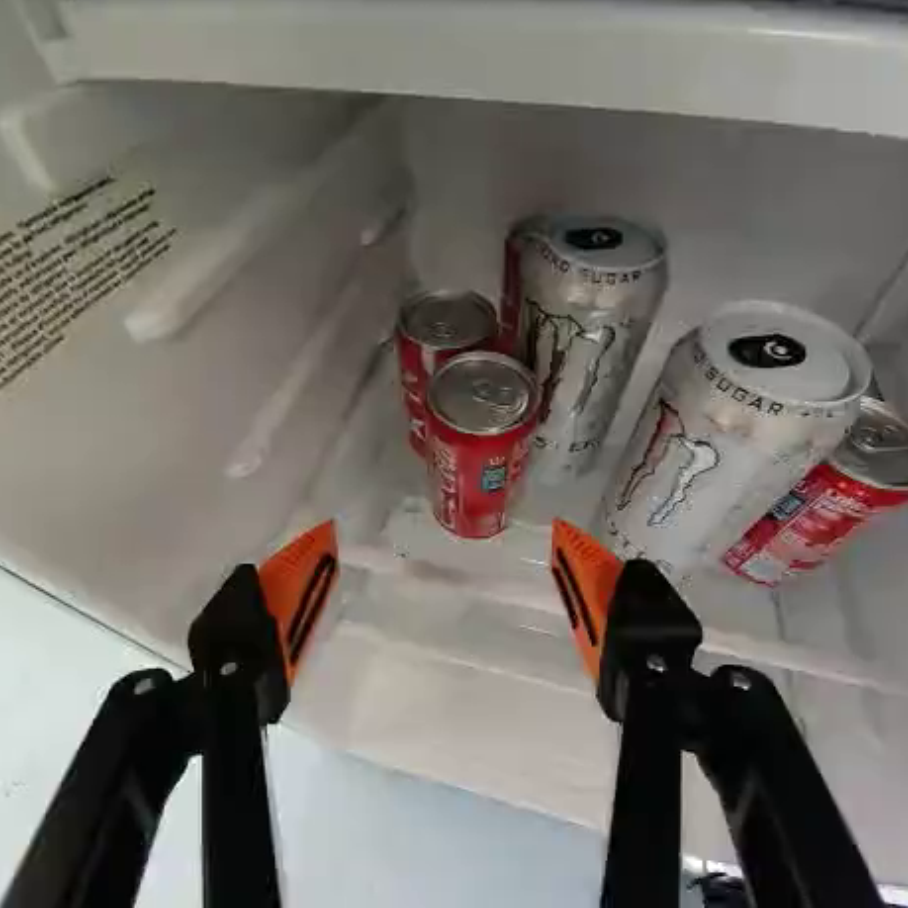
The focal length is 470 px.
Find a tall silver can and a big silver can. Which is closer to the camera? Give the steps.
Tall silver can: pixel (588, 313), depth ≈ 21.4 cm
Big silver can: pixel (740, 434), depth ≈ 16.1 cm
Compare the depths: 16.1 < 21.4
Closer: big silver can
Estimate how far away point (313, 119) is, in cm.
23.8
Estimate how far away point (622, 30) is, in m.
0.110
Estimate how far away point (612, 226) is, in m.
0.229
